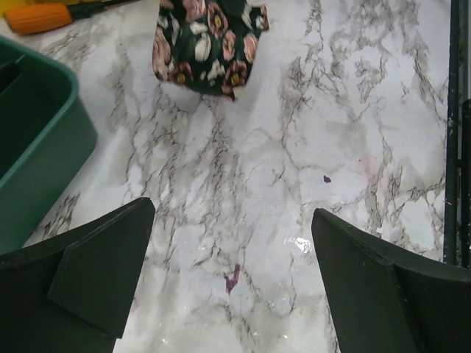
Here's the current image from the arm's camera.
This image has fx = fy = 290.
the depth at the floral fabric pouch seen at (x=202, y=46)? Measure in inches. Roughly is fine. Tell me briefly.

Around 8 inches.

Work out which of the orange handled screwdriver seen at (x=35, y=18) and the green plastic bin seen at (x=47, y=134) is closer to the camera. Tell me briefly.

The green plastic bin, by the look of it.

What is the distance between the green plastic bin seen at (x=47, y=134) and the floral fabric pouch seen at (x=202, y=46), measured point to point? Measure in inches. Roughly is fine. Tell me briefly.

Looks like 5 inches.

